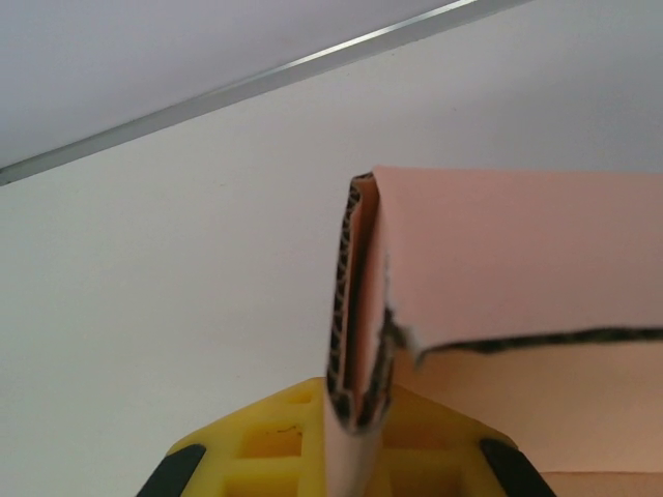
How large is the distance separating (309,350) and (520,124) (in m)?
0.225

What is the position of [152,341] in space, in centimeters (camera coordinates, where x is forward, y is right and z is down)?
(33.5, -14.6, 7.7)

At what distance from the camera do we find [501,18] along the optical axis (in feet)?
1.095

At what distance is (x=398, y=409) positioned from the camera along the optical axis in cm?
7.4

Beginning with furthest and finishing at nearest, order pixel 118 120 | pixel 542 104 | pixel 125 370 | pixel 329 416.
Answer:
pixel 118 120, pixel 125 370, pixel 542 104, pixel 329 416

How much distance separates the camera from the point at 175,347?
32.6 cm

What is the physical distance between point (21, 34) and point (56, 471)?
1.244 feet

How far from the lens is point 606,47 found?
0.296m

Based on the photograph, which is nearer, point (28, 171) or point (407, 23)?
point (407, 23)

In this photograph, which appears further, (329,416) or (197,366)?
(197,366)

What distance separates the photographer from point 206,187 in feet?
1.230

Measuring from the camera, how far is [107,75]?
41.2 centimetres

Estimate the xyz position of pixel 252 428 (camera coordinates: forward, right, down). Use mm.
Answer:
(71, -13, 31)

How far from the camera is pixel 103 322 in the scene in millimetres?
360

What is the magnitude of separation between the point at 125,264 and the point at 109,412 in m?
0.128

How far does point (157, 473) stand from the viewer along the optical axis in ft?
0.189

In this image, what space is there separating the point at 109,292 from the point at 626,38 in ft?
1.529

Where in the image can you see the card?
(517,250)
